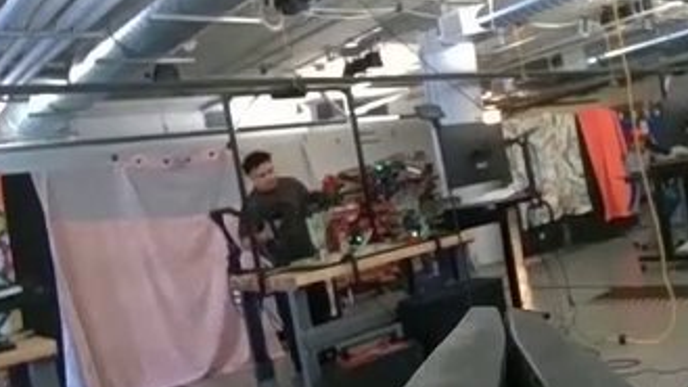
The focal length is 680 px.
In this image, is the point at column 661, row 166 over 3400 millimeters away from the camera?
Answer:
Yep
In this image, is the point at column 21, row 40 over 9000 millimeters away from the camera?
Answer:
Nope
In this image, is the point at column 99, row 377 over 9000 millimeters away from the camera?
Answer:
Nope
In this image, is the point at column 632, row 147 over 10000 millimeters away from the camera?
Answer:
Nope
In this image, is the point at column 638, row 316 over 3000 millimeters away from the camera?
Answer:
Yep
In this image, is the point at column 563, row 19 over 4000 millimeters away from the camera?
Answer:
Yep
